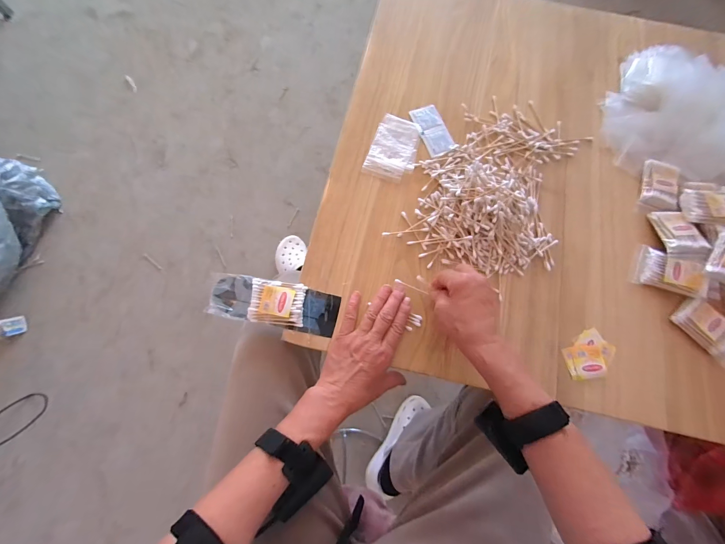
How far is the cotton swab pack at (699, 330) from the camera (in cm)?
44.9
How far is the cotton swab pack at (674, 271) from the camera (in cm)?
46.5
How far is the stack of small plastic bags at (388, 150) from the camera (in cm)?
52.0
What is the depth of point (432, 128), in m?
0.54
